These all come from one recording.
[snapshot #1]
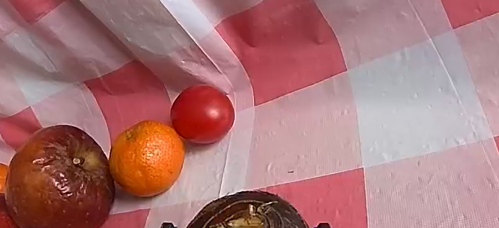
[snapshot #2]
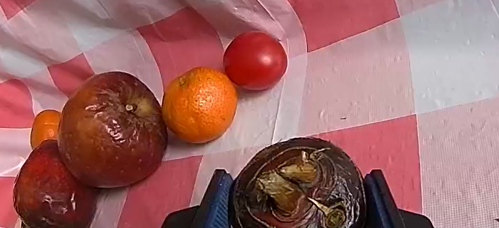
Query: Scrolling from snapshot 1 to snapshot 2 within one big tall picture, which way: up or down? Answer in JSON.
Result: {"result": "down"}
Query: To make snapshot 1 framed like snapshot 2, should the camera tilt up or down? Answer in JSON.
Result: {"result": "down"}
